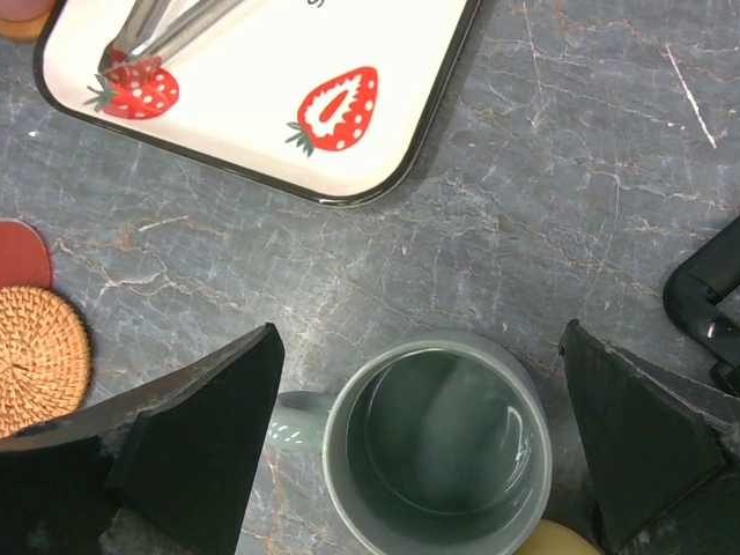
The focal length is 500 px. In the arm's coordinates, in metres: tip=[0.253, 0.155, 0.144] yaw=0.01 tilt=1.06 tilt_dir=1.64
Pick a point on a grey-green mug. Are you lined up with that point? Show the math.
Grey-green mug: at (430, 438)
Spot straight below the gripper: (436, 342)
Gap right in the picture ≈ -0.011 m
Gap up in the picture ≈ -0.050 m
Picture right, in the arm's axes = (cos(yaw), sin(yaw)) = (cos(0.01), sin(0.01)) = (1.000, 0.010)
Picture up, in the arm's axes = (-sin(yaw), cos(yaw)) = (-0.010, 1.000)
Move = gap right × picture right + gap up × picture up = -0.011 × (1.000, 0.010) + (-0.050) × (-0.010, 1.000) = (-0.010, -0.050) m
New position = tip + move = (0.253, 0.155) + (-0.010, -0.050) = (0.243, 0.105) m
Distance to move = √((-0.010)² + (-0.050)²) = 0.051 m
Lined up (within 0.02 m)? 0.051 ≥ 0.02, so no
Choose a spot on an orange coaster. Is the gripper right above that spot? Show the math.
Orange coaster: at (22, 31)
Spot straight below the gripper: (436, 342)
Gap right in the picture ≈ -0.289 m
Gap up in the picture ≈ 0.215 m
Picture right, in the arm's axes = (cos(yaw), sin(yaw)) = (cos(0.01), sin(0.01)) = (1.000, 0.010)
Picture up, in the arm's axes = (-sin(yaw), cos(yaw)) = (-0.010, 1.000)
Move = gap right × picture right + gap up × picture up = -0.289 × (1.000, 0.010) + 0.215 × (-0.010, 1.000) = (-0.291, 0.212) m
New position = tip + move = (0.253, 0.155) + (-0.291, 0.212) = (-0.038, 0.367) m
Distance to move = √((-0.291)² + 0.212²) = 0.360 m
Lined up (within 0.02 m)? 0.360 ≥ 0.02, so no
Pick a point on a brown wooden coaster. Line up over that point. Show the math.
Brown wooden coaster: at (15, 359)
Spot straight below the gripper: (436, 342)
Gap right in the picture ≈ -0.268 m
Gap up in the picture ≈ -0.006 m
Picture right, in the arm's axes = (cos(yaw), sin(yaw)) = (cos(0.01), sin(0.01)) = (1.000, 0.010)
Picture up, in the arm's axes = (-sin(yaw), cos(yaw)) = (-0.010, 1.000)
Move = gap right × picture right + gap up × picture up = -0.268 × (1.000, 0.010) + (-0.006) × (-0.010, 1.000) = (-0.268, -0.009) m
New position = tip + move = (0.253, 0.155) + (-0.268, -0.009) = (-0.015, 0.146) m
Distance to move = √((-0.268)² + (-0.009)²) = 0.268 m
Lined up to begin with (within 0.02 m)? 0.268 ≥ 0.02, so no
